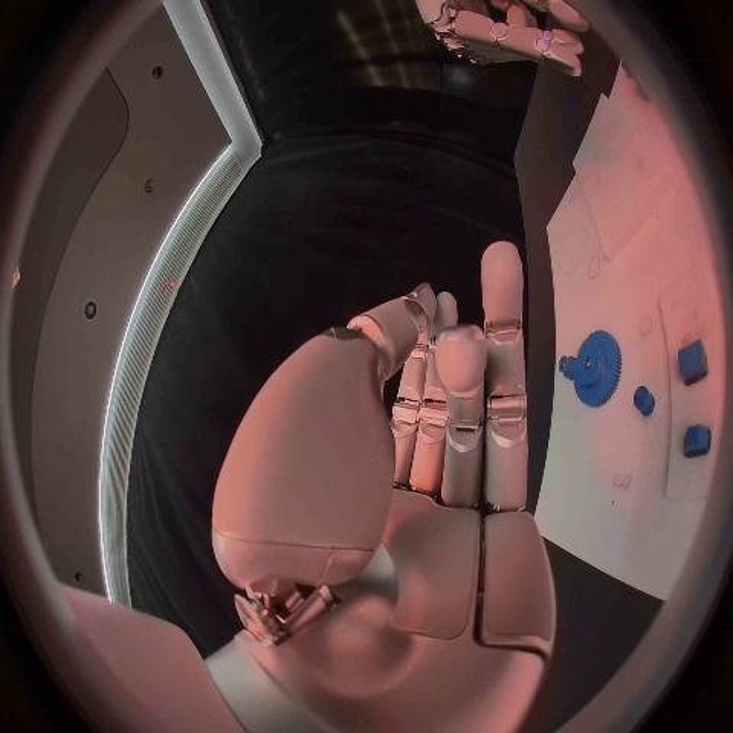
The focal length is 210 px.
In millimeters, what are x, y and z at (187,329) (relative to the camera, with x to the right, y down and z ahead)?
(-952, -163, 823)

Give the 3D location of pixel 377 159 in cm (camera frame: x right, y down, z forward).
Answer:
(3.6, -79.1, 79.7)

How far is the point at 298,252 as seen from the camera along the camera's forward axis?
0.747 metres

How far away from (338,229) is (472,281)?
1.680 ft

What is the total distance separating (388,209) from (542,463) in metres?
0.785

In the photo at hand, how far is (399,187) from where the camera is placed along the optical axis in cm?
72.8

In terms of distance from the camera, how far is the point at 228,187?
102.5 centimetres

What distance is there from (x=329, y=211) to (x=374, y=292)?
402mm

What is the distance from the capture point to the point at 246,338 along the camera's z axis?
0.715 metres

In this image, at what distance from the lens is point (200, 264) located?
0.921 m

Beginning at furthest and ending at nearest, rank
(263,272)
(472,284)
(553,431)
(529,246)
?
(263,272)
(472,284)
(529,246)
(553,431)

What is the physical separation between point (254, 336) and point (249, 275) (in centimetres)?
25.8

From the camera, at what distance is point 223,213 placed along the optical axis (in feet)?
3.288

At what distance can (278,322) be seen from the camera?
2.275 ft

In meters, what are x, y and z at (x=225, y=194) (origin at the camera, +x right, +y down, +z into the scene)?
(-0.995, -0.953, 1.027)

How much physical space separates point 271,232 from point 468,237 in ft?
2.725

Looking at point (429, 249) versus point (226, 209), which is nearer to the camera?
point (429, 249)

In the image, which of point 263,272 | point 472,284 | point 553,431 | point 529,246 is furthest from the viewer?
point 263,272

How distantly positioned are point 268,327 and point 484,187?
0.979 m

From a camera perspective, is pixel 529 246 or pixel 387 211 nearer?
pixel 529 246

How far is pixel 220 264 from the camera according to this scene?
2.832 feet

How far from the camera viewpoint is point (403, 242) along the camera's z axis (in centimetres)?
66.1
